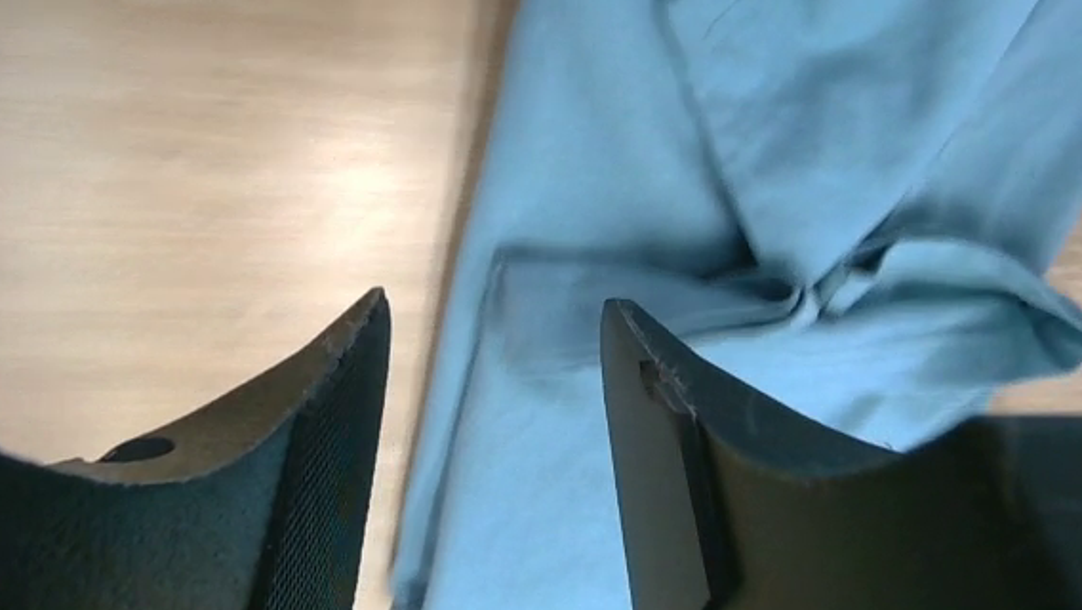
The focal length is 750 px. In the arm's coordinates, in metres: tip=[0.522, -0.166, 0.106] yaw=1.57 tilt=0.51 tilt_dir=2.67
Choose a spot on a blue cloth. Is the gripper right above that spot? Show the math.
Blue cloth: at (810, 119)
Spot straight below the gripper: (433, 161)
Gap right in the picture ≈ 0.104 m
Gap up in the picture ≈ 0.016 m
Picture right, in the arm's axes = (cos(yaw), sin(yaw)) = (cos(1.57), sin(1.57)) = (0.001, 1.000)
Picture up, in the arm's axes = (-sin(yaw), cos(yaw)) = (-1.000, 0.001)
Move = gap right · picture right + gap up · picture up = 0.104 · (0.001, 1.000) + 0.016 · (-1.000, 0.001) = (-0.016, 0.104) m
New position = tip + move = (0.522, -0.166) + (-0.016, 0.104) = (0.506, -0.062) m
Length of the move = √((-0.016)² + 0.104²) = 0.105 m
Lined up (within 0.02 m)? 0.105 ≥ 0.02, so no
